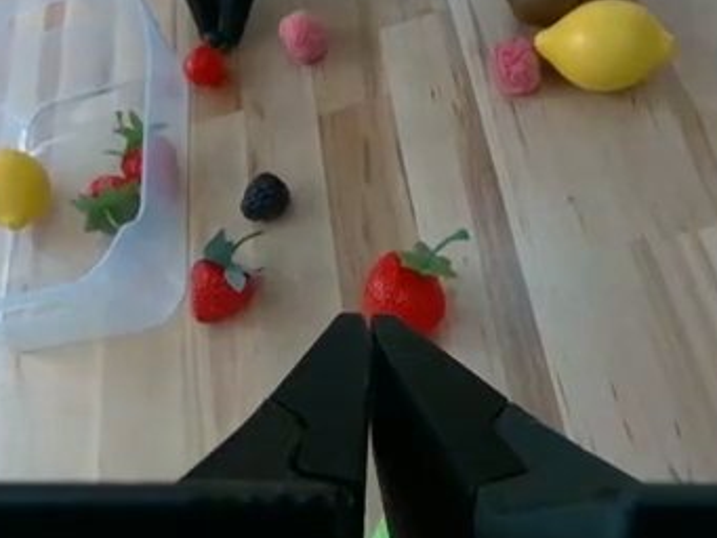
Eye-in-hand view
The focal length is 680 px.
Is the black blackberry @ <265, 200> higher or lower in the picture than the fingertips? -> higher
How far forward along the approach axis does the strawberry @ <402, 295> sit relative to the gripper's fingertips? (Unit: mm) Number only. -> 170
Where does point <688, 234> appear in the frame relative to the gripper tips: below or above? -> above
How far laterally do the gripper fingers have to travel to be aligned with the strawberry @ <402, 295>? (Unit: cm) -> 2.6 right
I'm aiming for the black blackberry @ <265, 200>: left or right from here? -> left
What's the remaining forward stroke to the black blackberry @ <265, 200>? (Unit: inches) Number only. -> 9.3
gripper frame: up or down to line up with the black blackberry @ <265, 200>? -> down
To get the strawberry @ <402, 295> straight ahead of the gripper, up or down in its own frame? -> down
